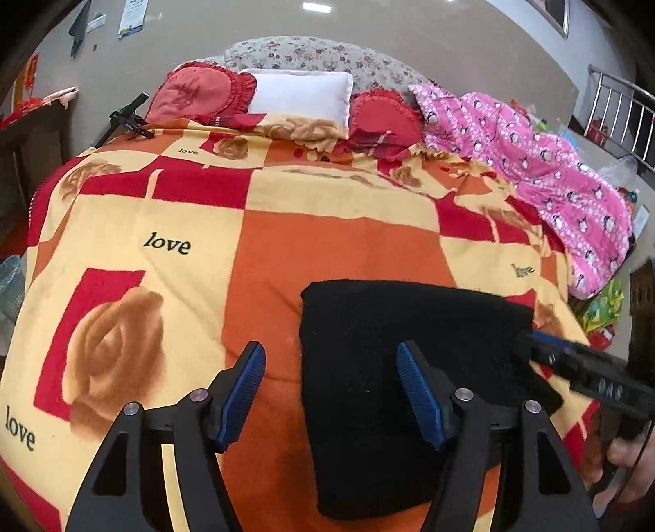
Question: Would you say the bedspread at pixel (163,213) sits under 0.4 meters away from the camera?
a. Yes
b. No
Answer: a

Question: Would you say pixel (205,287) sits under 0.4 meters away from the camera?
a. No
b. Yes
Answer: b

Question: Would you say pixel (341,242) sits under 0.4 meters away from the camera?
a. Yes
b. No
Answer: a

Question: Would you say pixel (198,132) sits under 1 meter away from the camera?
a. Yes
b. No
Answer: a

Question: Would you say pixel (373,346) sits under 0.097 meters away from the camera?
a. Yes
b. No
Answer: b

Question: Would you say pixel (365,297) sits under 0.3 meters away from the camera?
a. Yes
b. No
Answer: a

